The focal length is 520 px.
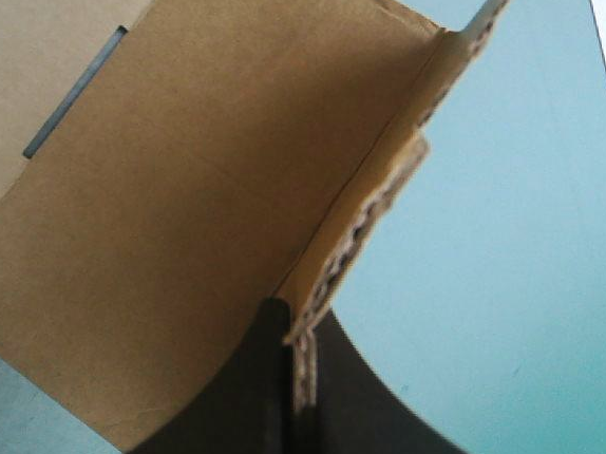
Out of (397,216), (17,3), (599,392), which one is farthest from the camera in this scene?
(599,392)

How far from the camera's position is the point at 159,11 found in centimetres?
19.1

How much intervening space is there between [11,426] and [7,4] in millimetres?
156

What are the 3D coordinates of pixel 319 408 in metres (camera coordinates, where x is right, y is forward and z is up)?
(0.002, 0.080, -0.027)

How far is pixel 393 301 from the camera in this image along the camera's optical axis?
283 millimetres

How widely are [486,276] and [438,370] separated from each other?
0.061 metres

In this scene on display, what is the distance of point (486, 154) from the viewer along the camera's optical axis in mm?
294

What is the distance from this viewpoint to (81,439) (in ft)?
0.719

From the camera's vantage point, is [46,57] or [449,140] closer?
[46,57]

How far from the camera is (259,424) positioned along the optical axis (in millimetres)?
72

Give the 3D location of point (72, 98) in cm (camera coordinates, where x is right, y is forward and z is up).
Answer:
(-8.5, 18.8, 4.7)

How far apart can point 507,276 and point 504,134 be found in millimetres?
86

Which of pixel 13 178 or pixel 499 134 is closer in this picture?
pixel 13 178

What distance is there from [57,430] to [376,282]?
0.159 meters

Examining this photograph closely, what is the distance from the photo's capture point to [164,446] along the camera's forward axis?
66 millimetres

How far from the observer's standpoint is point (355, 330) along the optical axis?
27.5 cm

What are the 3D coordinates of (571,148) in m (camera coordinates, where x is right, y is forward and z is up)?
(0.165, 0.326, 0.049)

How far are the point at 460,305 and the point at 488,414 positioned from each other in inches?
3.23

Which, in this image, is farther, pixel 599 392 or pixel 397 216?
pixel 599 392

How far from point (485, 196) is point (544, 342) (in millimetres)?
119

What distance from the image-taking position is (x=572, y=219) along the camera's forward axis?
34.0 cm

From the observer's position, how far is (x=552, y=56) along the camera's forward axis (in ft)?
0.992

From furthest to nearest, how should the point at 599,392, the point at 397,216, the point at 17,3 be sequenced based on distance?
the point at 599,392 > the point at 397,216 > the point at 17,3
